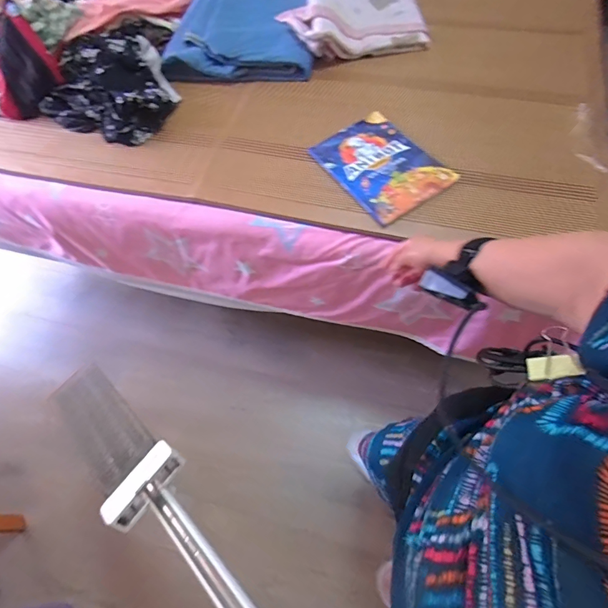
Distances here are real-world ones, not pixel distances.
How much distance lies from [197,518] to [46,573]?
0.447 m

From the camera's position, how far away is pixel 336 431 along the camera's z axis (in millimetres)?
1206

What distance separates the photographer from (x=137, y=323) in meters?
1.406

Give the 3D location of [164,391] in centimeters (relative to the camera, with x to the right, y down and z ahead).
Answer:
(-44.6, 27.6, 127.4)

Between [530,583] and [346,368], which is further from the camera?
[346,368]

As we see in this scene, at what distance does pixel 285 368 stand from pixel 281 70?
2.879ft

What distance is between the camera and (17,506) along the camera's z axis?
45.13 inches

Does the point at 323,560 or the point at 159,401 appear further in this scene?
the point at 159,401

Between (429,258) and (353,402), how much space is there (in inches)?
30.13

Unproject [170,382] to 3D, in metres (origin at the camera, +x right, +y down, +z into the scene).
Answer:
(-0.433, 0.250, 1.293)

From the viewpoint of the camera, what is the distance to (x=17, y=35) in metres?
0.980

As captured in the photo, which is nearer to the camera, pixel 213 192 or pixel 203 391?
pixel 213 192

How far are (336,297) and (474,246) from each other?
0.469m

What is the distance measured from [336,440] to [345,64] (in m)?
1.063

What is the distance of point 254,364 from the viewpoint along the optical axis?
4.235ft

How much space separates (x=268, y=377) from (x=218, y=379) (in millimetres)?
160

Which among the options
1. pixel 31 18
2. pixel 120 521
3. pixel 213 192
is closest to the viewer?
pixel 120 521

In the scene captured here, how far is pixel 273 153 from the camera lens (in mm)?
938

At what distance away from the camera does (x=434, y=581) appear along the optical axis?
319mm

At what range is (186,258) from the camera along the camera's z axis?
3.250ft

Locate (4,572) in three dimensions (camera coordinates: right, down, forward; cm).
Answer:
(-79.7, 70.8, 107.6)

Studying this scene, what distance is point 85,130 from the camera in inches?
40.04

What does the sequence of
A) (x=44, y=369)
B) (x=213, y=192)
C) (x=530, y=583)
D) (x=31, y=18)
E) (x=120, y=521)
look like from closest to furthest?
1. (x=530, y=583)
2. (x=120, y=521)
3. (x=213, y=192)
4. (x=31, y=18)
5. (x=44, y=369)
